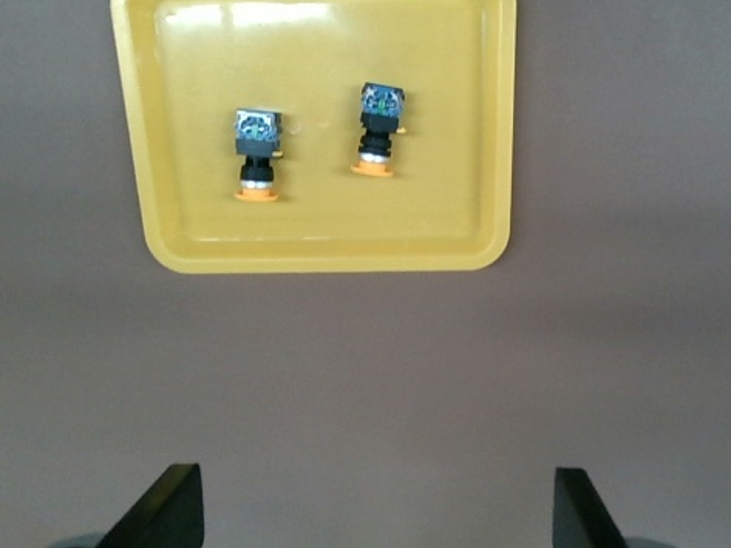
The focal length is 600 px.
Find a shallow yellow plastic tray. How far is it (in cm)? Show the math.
Position in the image: (282, 36)
Endpoints: (128, 117), (511, 113)
Span in the image = sqrt((511 - 128)^2 + (117 - 113)^2) = 383 px
Physical span: about 33.2 cm
Distance from the camera = focal length * physical span / span in the image = 600 * 33.2 / 383 = 52.0 cm
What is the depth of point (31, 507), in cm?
66.4
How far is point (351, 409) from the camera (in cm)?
62.7
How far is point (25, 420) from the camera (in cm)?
63.2
